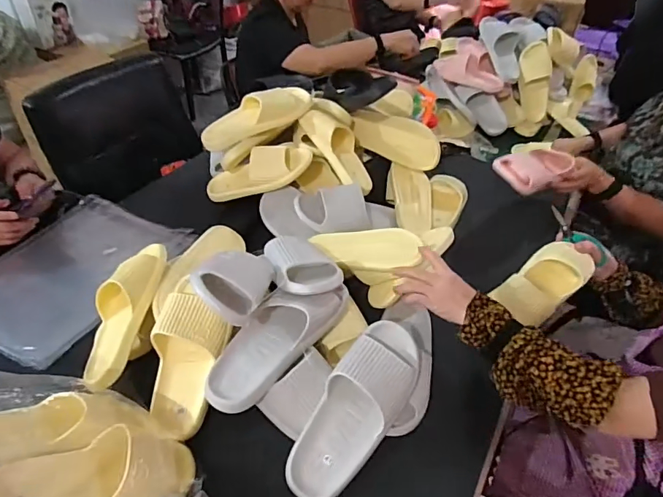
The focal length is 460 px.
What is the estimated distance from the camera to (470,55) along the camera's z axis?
5.403 ft

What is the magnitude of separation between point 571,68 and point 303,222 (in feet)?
4.455

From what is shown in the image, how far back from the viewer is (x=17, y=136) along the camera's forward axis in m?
1.972

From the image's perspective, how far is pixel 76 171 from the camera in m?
1.346

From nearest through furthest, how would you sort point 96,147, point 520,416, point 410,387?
point 410,387, point 520,416, point 96,147

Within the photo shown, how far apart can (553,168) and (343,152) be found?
0.503 meters

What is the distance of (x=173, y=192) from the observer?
1.127 m

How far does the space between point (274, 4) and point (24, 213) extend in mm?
1092

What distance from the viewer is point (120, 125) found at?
55.33 inches

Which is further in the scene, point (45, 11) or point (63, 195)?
point (45, 11)

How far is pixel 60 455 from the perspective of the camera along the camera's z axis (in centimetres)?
51.6

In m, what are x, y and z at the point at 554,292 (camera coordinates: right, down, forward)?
(0.417, 0.084, 0.847)

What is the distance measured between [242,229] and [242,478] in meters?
0.517

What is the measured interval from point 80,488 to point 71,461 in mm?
33

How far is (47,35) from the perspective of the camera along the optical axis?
2.239m

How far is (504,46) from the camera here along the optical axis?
171.2 cm

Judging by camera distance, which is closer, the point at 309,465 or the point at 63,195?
the point at 309,465

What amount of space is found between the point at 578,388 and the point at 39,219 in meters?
1.018

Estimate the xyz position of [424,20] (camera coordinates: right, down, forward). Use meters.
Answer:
(0.514, -1.249, 2.573)

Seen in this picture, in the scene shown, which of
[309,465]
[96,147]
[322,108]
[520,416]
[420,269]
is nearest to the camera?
[309,465]

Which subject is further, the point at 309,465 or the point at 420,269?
the point at 420,269

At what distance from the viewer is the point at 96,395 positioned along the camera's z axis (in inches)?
23.40

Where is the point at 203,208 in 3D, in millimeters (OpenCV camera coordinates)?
(-322, -99, 1157)
